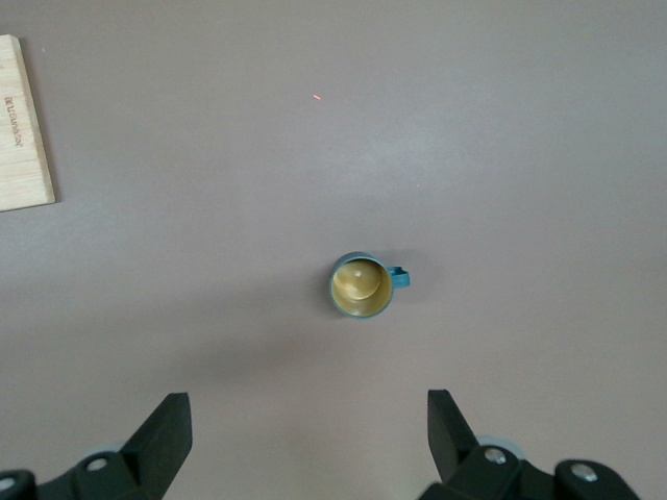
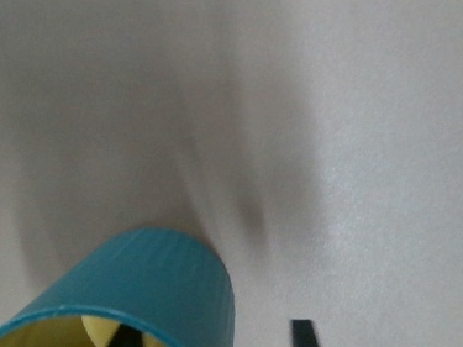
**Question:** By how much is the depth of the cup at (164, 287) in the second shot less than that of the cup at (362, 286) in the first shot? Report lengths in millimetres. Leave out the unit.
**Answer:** 445

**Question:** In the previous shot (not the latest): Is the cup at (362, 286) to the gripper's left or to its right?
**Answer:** right

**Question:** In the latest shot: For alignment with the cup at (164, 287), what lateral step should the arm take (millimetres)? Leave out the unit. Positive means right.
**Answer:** -16

